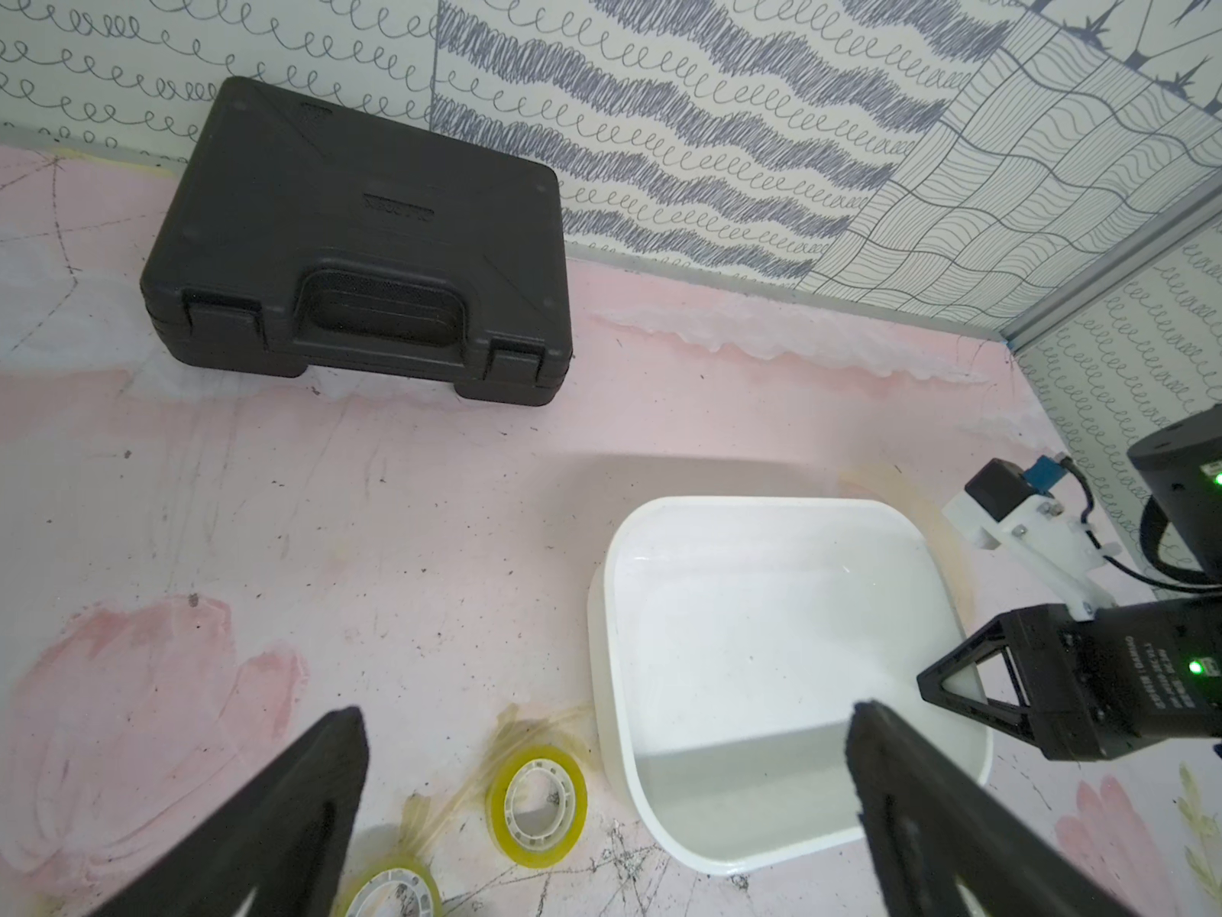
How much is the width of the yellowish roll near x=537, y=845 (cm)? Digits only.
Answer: 4.9
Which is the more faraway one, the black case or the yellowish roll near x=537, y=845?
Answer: black case
